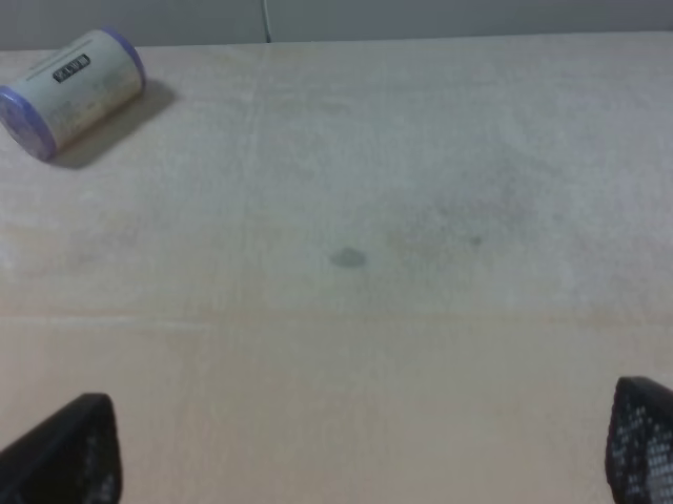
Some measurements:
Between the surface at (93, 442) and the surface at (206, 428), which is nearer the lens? the surface at (93, 442)
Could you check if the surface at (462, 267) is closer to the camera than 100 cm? yes
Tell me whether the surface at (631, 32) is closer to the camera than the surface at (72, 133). no
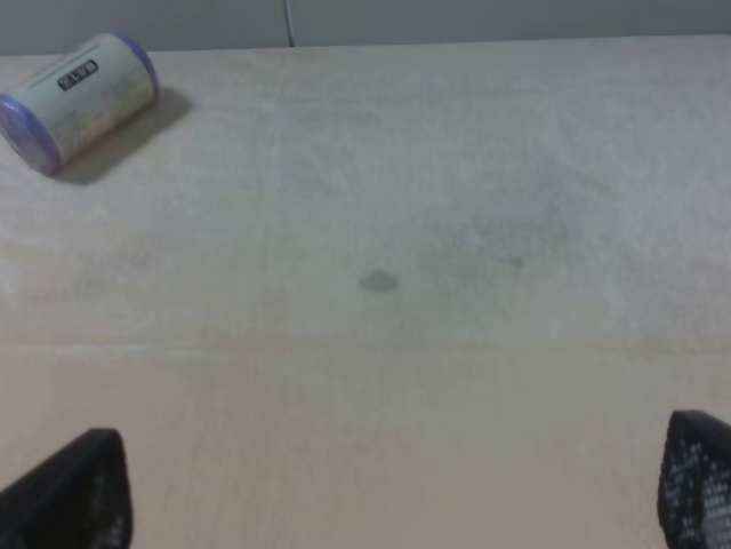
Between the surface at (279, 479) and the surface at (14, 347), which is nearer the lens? the surface at (279, 479)
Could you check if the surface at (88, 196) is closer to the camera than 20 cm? no
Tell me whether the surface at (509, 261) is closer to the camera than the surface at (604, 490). no
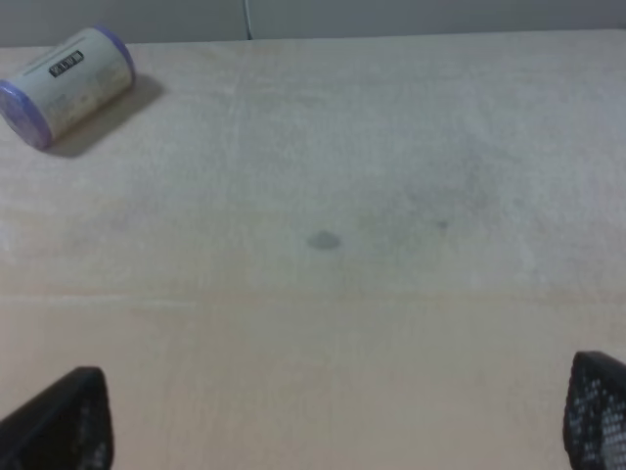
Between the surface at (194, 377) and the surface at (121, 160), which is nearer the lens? the surface at (194, 377)
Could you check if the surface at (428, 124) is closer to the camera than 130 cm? yes
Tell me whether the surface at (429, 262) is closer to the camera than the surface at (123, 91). yes
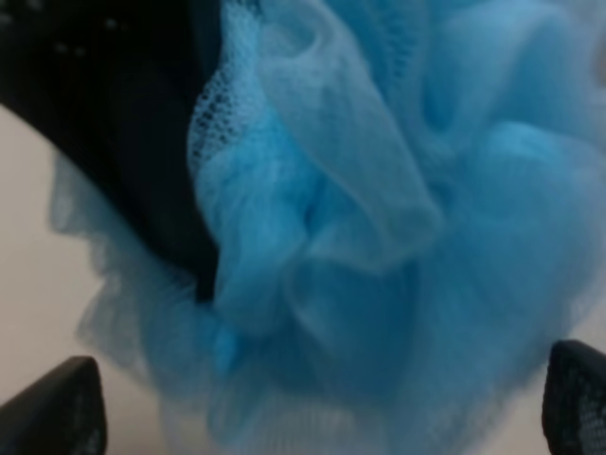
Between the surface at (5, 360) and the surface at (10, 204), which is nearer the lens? the surface at (5, 360)
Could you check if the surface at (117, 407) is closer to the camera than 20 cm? no
